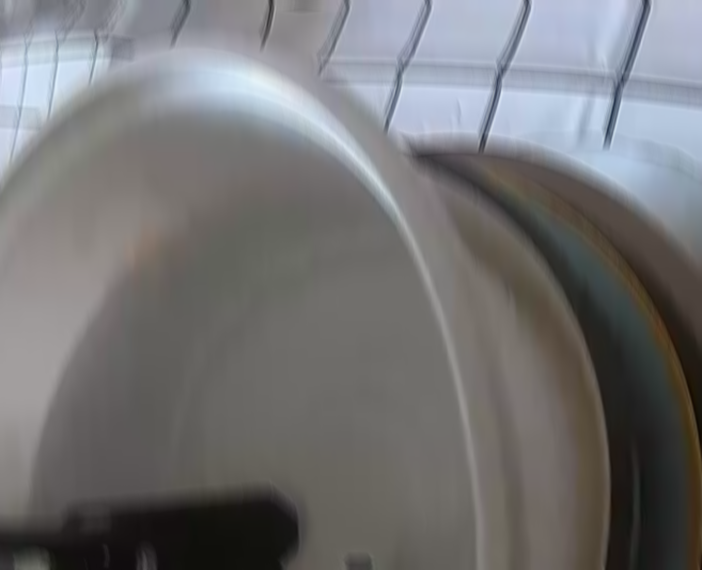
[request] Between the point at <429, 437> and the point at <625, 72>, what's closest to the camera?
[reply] point at <429, 437>
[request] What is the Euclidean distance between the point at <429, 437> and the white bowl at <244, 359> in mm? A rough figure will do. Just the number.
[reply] 44
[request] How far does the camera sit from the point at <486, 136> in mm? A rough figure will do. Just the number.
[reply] 275
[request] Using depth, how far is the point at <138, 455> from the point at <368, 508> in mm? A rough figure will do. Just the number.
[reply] 58
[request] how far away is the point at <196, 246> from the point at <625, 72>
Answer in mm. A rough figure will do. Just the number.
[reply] 160
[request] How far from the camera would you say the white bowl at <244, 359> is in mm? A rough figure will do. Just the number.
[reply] 164
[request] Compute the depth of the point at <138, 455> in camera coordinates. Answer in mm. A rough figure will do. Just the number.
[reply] 174
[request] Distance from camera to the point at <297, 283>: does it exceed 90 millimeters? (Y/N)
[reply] Y.
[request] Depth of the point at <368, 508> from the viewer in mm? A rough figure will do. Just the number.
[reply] 149
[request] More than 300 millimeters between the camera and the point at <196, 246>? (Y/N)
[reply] N.
